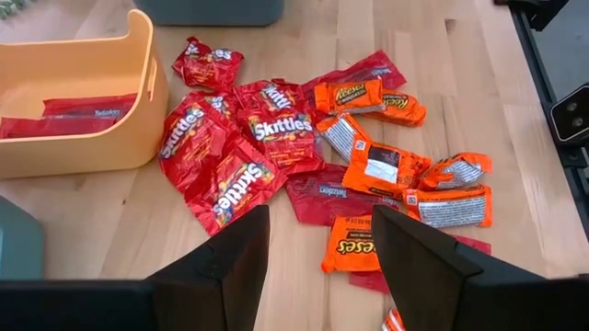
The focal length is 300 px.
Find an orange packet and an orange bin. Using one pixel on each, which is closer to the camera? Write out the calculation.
Orange packet: pixel (351, 254), depth ≈ 23.9 cm
Orange bin: pixel (97, 67), depth ≈ 31.9 cm
Compare the depths: 23.9 < 31.9
Answer: orange packet
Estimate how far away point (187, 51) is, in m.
0.341
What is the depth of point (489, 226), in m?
0.266
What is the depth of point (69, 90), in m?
0.326
